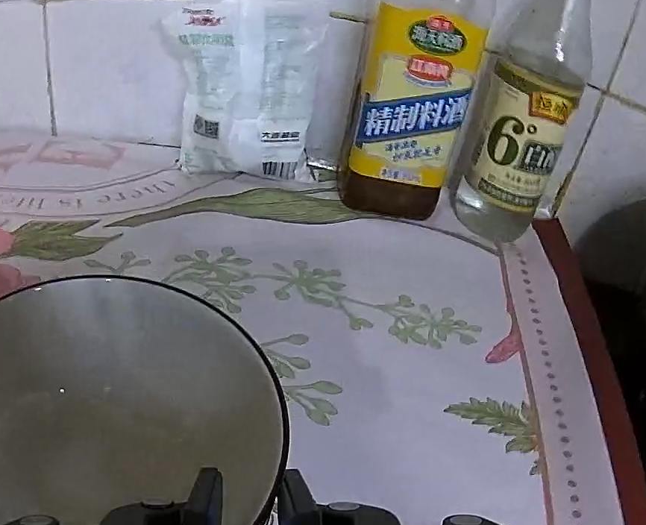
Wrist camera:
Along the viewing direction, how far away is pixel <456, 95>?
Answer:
The depth is 0.359m.
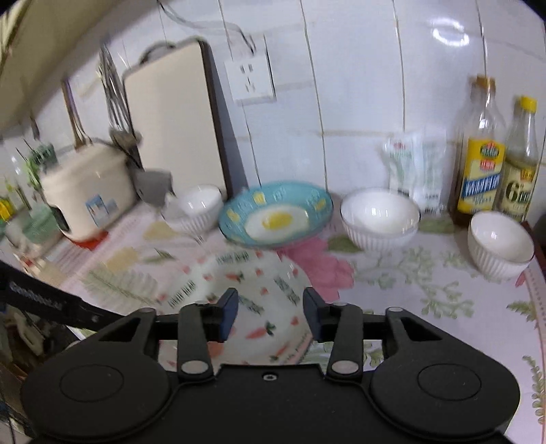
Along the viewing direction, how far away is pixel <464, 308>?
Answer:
The depth is 0.240m.
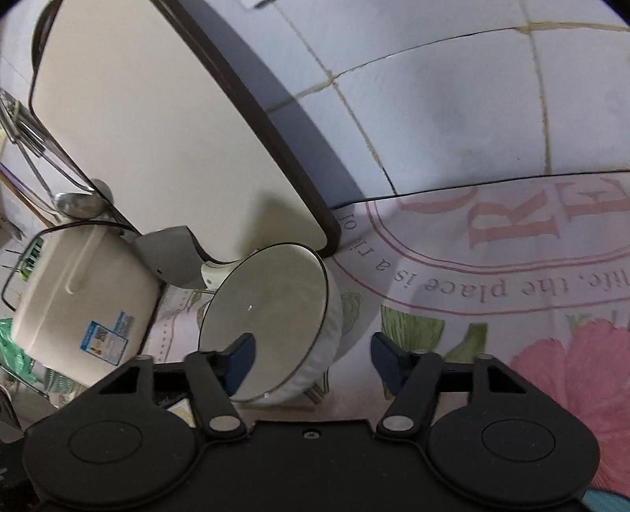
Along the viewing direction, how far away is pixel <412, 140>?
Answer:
The depth is 0.218m.
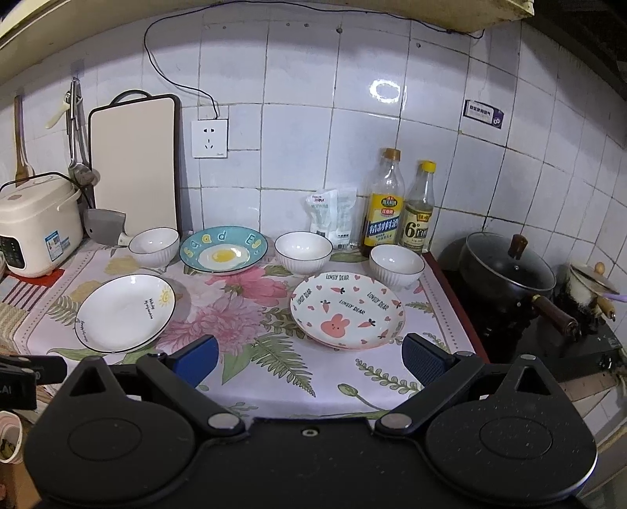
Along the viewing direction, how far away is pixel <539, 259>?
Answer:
The depth is 0.546m.
